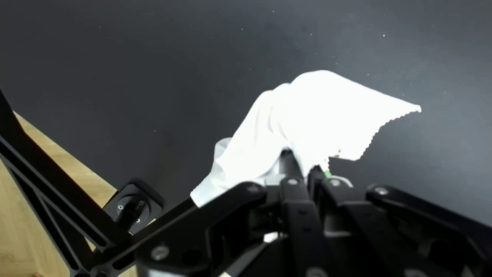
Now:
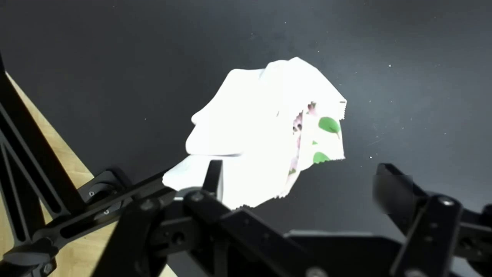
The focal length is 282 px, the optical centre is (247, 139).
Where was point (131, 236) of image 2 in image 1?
on the gripper
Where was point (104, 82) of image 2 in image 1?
[107, 103]
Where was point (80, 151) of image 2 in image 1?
[100, 171]
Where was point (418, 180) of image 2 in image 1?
[423, 140]
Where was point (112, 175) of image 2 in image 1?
[135, 187]
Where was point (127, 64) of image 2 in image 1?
[125, 82]
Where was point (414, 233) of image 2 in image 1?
on the gripper
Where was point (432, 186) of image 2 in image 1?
[438, 143]
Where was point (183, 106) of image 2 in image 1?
[188, 112]
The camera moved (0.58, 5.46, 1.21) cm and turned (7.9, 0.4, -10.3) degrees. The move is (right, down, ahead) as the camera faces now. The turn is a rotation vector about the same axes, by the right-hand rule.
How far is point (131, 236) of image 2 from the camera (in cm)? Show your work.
Match in image 1: it moves with the camera, so can't triangulate
Depth by eye ≈ 9.1 cm
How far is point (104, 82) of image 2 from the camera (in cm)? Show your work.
Match in image 1: (107, 103)
Lens distortion: small
Corrected for the turn = (107, 103) rotated by (-7.9, -0.4, 10.3) degrees = (112, 118)
Shift in y = 118 - 82 = 36 px
Pixels from centre = 118 - 139 = -21 px
Depth = (focal length * move down - pixels from centre * move ahead) / shift = (282 * 5.46 - (-21) * 1.21) / 36 = (1539.72 - (-25.41)) / 36 = 1565.13 / 36 = 43.5 cm
